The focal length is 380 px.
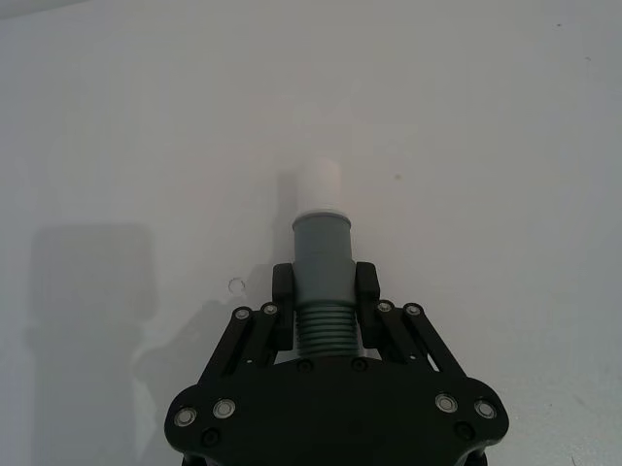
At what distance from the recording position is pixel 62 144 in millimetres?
208

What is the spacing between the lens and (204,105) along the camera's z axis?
21.7 centimetres

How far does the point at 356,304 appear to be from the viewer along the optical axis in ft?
0.504

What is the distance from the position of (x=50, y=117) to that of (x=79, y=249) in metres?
0.086

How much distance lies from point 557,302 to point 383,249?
3.26 inches

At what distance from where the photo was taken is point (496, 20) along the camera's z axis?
8.99 inches

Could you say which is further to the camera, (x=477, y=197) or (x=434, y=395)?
(x=477, y=197)

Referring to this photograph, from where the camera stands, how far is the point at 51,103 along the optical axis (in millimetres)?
217

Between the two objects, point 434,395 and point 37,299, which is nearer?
point 434,395

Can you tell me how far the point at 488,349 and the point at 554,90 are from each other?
14.9 centimetres

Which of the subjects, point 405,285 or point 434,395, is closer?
point 434,395

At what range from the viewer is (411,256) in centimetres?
18.0

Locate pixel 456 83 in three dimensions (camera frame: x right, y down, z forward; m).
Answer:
(0.081, -0.084, 0.211)

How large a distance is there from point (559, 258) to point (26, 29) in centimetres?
32.7

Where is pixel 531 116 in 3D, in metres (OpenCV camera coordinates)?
(0.119, -0.064, 0.203)

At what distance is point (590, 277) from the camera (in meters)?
0.179

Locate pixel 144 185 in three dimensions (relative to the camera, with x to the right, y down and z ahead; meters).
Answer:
(-0.087, -0.026, 0.199)

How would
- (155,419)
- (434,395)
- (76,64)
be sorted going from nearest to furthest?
(434,395) < (155,419) < (76,64)

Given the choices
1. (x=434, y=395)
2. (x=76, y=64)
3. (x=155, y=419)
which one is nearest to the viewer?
(x=434, y=395)

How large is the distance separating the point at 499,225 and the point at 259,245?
117 millimetres

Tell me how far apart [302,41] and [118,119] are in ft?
0.386

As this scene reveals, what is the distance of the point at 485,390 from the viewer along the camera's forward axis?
0.100 m

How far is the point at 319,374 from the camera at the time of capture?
0.106 meters
